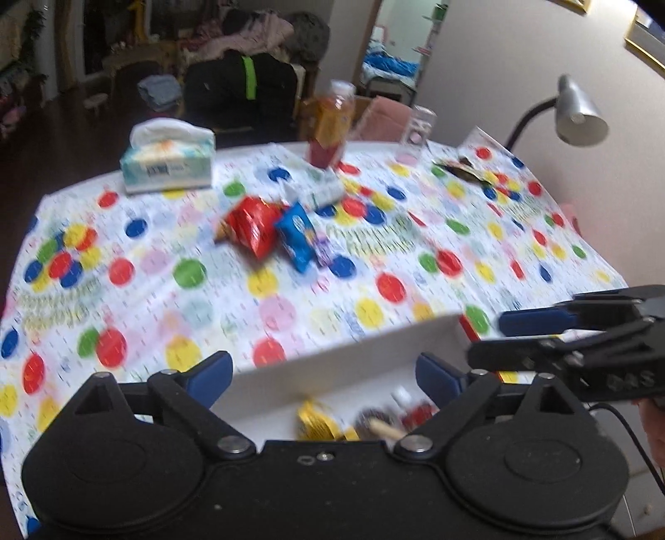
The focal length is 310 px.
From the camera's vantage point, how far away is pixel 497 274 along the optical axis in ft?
1.662

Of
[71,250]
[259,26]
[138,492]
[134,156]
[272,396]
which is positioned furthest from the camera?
[259,26]

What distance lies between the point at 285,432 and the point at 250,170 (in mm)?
460

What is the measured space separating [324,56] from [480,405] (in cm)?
230.3

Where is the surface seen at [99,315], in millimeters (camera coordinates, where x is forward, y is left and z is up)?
(309, 284, -41)

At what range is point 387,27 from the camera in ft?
12.201

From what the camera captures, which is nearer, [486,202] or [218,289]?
[218,289]

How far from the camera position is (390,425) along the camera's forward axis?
282mm

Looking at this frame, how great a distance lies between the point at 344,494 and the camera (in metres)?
0.047

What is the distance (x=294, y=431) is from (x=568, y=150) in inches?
41.15

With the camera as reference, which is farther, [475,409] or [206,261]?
[206,261]

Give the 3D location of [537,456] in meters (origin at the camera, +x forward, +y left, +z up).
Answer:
(0.047, -0.046, -0.038)

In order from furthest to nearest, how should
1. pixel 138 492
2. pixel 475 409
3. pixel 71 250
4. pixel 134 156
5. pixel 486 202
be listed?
pixel 486 202 > pixel 134 156 > pixel 71 250 > pixel 475 409 > pixel 138 492

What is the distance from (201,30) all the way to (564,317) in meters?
4.687

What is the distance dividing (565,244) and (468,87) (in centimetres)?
72.3

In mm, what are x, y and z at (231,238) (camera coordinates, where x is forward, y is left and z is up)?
(417, 133, 62)

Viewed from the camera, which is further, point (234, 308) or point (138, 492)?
point (234, 308)

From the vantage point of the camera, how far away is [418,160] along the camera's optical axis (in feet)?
2.304

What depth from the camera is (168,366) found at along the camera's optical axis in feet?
0.983

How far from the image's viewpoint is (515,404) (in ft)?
0.251

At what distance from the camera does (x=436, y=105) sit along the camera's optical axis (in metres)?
1.096

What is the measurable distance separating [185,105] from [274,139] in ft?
2.100

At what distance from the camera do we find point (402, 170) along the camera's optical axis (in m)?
0.667
